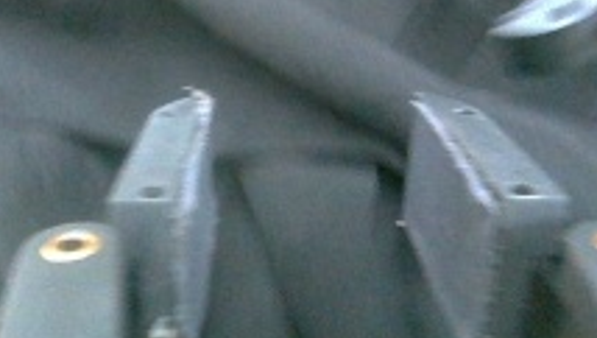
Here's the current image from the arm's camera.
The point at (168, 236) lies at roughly 7.4 centimetres from the camera.
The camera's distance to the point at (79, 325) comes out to 5.8 centimetres.
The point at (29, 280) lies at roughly 6.4 centimetres from the camera.
